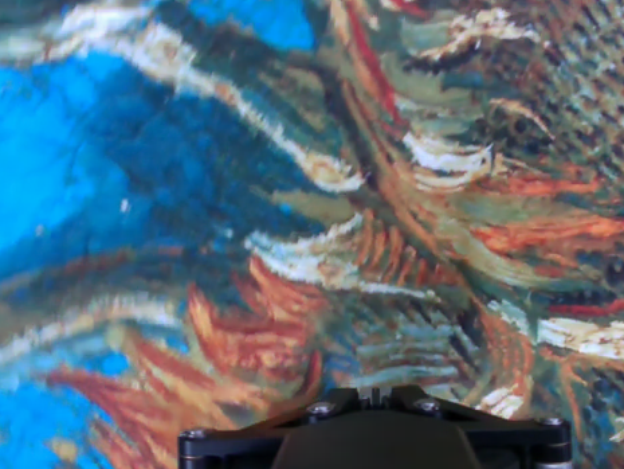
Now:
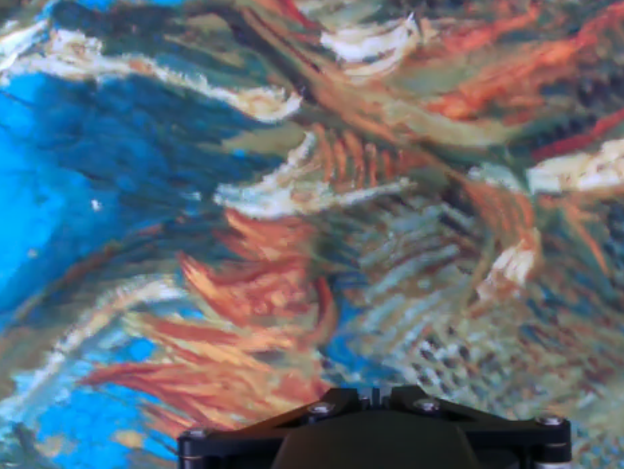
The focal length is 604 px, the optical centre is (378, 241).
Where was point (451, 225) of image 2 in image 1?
[458, 348]
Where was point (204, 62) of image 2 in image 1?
[287, 113]
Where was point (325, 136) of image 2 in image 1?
[372, 223]
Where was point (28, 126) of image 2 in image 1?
[88, 104]
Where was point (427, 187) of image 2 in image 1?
[448, 306]
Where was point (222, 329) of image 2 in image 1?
[201, 371]
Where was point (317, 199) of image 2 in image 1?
[341, 278]
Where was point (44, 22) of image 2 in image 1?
[147, 11]
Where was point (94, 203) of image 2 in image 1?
[124, 204]
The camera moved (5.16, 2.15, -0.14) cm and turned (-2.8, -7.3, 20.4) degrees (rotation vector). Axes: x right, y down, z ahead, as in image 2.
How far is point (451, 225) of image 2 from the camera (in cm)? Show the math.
Same point in image 1: (458, 348)
Lens distortion: small
Without the rotation = (458, 348) rotated by (2.8, 7.3, -20.4) degrees = (564, 272)
Shift in x = 564 - 451 = 113 px
Pixels from centre = 564 - 378 = 186 px
Depth = (focal length * move right - pixels from centre * move ahead) / shift = (604 * 5.16 - 186 * (-0.14)) / 113 = (3116.64 - (-26.04)) / 113 = 3142.68 / 113 = 27.8 cm
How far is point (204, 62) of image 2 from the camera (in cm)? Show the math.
Same point in image 1: (287, 113)
Lens distortion: small
Without the rotation = (287, 113) rotated by (2.8, 7.3, -20.4) degrees = (319, 111)
Shift in x = 319 - 204 = 115 px
Pixels from centre = 319 - 378 = -59 px
Depth = (focal length * move right - pixels from centre * move ahead) / shift = (604 * 5.16 - (-59) * (-0.14)) / 115 = (3116.64 - 8.26) / 115 = 3108.38 / 115 = 27.0 cm
